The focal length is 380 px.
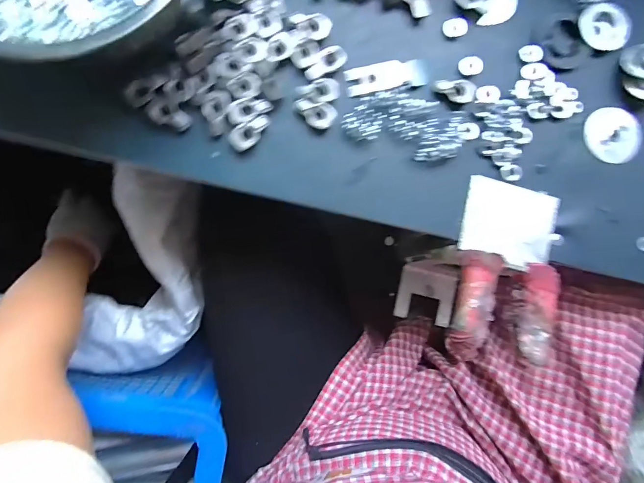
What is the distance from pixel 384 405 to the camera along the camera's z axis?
1.330ft

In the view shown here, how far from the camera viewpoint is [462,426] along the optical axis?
405mm

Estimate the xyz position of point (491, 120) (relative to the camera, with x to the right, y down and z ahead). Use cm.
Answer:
(13.5, -9.6, 30.4)

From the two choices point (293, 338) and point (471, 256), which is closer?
point (471, 256)

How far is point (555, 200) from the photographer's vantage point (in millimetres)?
310

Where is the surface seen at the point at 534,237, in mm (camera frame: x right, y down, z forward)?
(171, -3, 307)

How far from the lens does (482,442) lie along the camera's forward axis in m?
0.393

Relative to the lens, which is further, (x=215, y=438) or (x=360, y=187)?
(x=215, y=438)

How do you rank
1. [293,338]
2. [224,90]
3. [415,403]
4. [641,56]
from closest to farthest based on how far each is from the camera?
[224,90] < [641,56] < [415,403] < [293,338]

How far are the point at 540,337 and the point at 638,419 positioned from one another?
345mm

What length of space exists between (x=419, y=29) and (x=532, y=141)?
0.128 meters

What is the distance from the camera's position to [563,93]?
1.017ft

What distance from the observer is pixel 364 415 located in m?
0.399

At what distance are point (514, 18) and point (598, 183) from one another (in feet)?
0.501

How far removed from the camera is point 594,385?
35.4 centimetres

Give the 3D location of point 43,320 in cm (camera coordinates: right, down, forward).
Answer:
(-22.9, 6.6, 31.7)

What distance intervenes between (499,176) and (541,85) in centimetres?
8.3

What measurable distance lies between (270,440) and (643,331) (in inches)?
15.66

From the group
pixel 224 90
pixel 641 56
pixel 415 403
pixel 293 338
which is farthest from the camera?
pixel 293 338

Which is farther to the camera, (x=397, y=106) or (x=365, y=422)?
(x=365, y=422)

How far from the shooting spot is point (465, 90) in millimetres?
300

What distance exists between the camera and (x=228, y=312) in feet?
1.468

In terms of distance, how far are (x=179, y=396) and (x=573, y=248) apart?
0.424m
